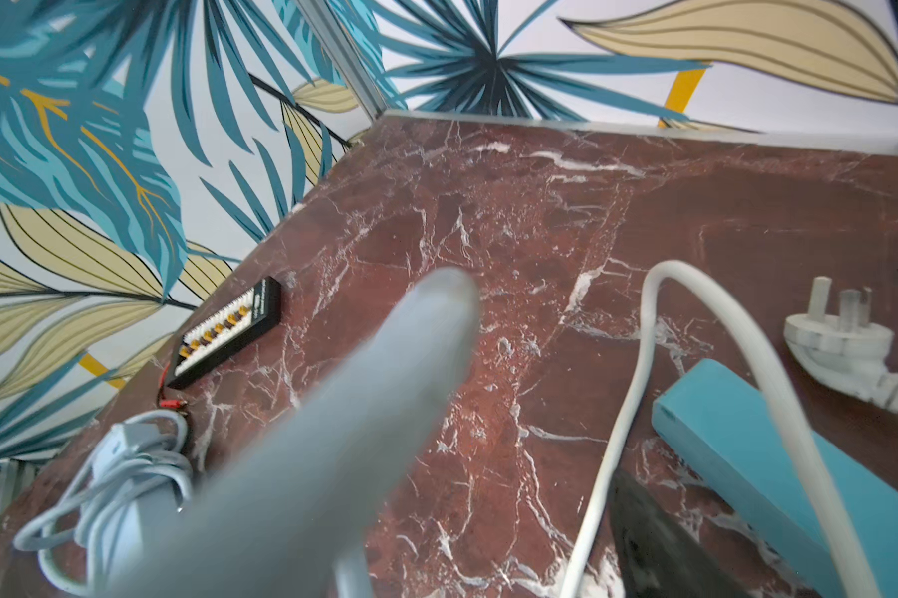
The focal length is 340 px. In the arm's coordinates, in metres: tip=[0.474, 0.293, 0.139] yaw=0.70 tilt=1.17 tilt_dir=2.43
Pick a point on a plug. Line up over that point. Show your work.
Plug: pixel (839, 345)
Spot straight below the gripper: (549, 532)
Error right in the picture ≈ 0.147 m
Error up in the picture ≈ 0.059 m
Picture right, in the arm's axes = (cos(yaw), sin(yaw)) = (cos(0.70), sin(0.70)) = (0.765, 0.644)
Picture up, in the arm's axes = (-sin(yaw), cos(yaw)) = (-0.644, 0.765)
Move = error right * picture right + error up * picture up = 0.147 * (0.765, 0.644) + 0.059 * (-0.644, 0.765) = (0.074, 0.140) m
New position = tip + move = (0.474, 0.293) + (0.074, 0.140) = (0.548, 0.433) m
Length of the move = sqrt(0.074^2 + 0.140^2) = 0.158 m
Lined up before moving (within 0.02 m)? 0.158 >= 0.02, so no
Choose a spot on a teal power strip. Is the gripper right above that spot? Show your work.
Teal power strip: pixel (710, 414)
Spot straight below the gripper: (549, 532)
Error right in the picture ≈ 0.082 m
Error up in the picture ≈ 0.032 m
Picture right, in the arm's axes = (cos(yaw), sin(yaw)) = (cos(0.70), sin(0.70)) = (0.765, 0.644)
Picture up, in the arm's axes = (-sin(yaw), cos(yaw)) = (-0.644, 0.765)
Move = error right * picture right + error up * picture up = 0.082 * (0.765, 0.644) + 0.032 * (-0.644, 0.765) = (0.042, 0.077) m
New position = tip + move = (0.474, 0.293) + (0.042, 0.077) = (0.516, 0.370) m
Length of the move = sqrt(0.042^2 + 0.077^2) = 0.088 m
Lined up (within 0.02 m)? 0.088 >= 0.02, so no
